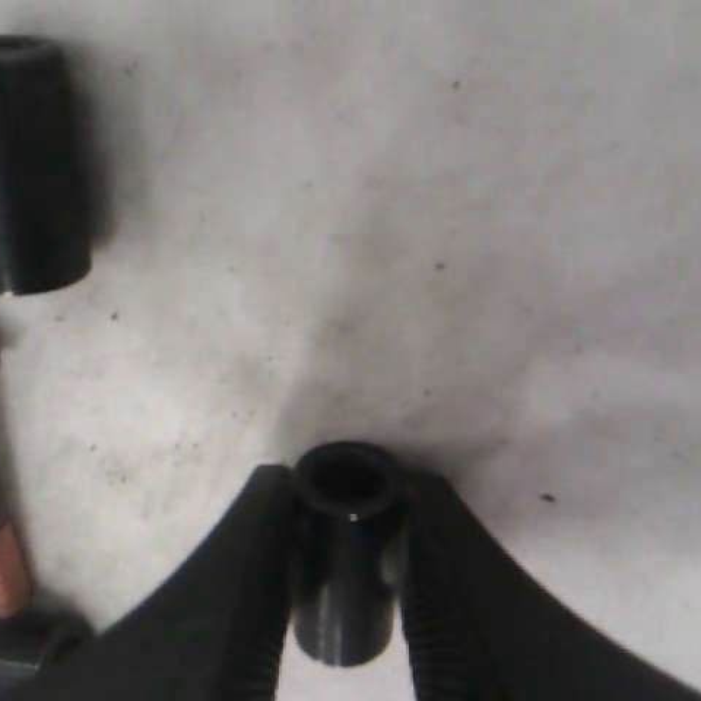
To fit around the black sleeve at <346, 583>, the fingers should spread 1.6 cm.
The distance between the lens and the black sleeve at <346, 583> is 10.9 cm.
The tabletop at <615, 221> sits 9.4 cm from the camera.
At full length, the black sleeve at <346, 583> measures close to 3.7 cm.
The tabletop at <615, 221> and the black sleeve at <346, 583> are 6.5 cm apart.
